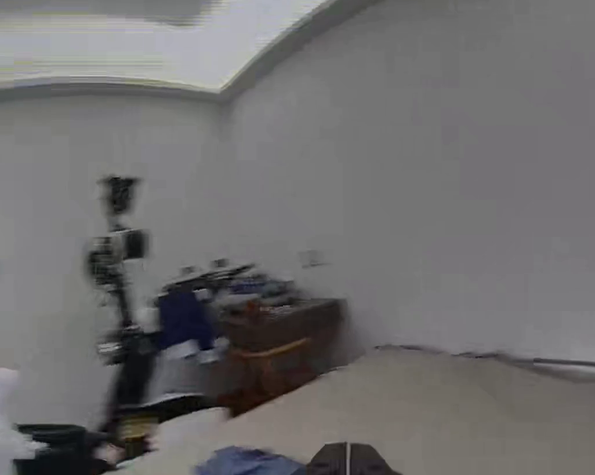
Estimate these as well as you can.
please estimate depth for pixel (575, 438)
Around 0.49 metres.

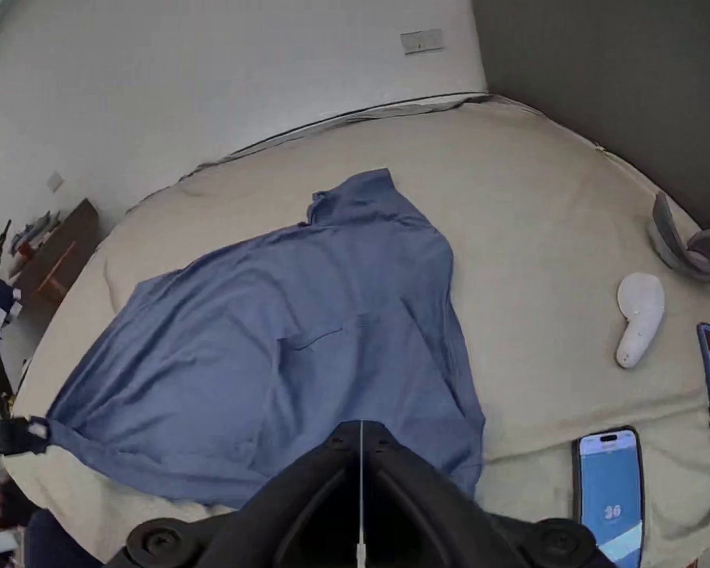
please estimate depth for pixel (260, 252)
Around 0.51 metres.

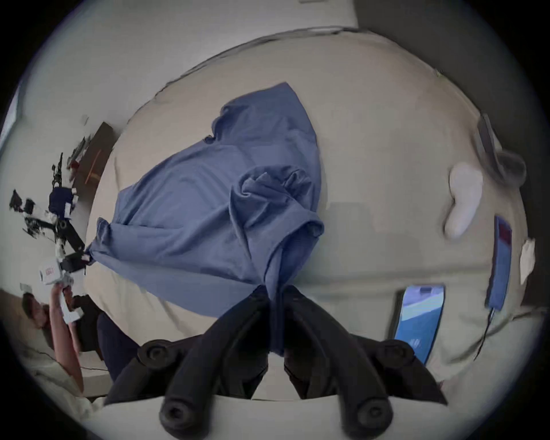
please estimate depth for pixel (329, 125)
Around 0.24 metres.

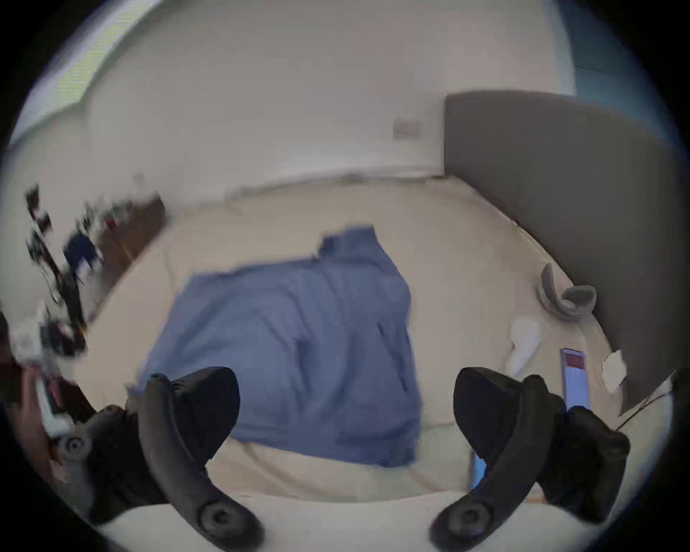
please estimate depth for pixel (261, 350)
Around 0.39 metres.

